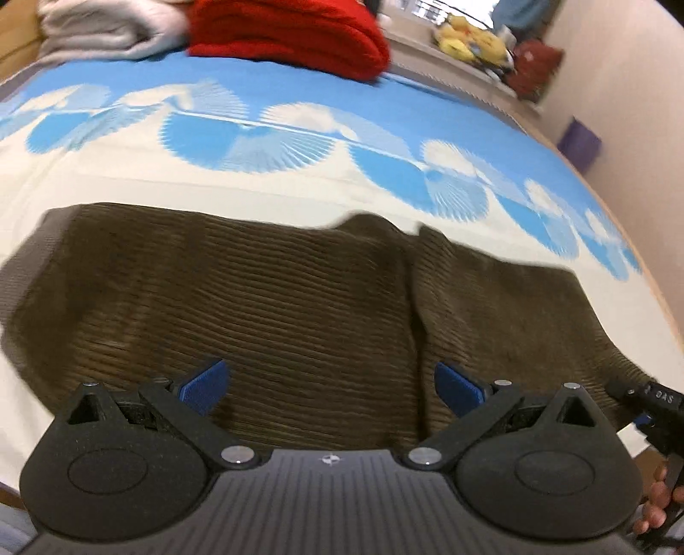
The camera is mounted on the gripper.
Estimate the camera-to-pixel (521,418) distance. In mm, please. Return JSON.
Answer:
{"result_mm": 79}
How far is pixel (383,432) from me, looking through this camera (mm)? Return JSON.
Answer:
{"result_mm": 209}
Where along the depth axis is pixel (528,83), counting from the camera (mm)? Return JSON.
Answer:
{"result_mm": 1122}
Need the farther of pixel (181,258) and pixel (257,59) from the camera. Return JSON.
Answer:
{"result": "pixel (257,59)"}
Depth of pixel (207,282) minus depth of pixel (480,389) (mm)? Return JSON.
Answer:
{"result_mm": 135}
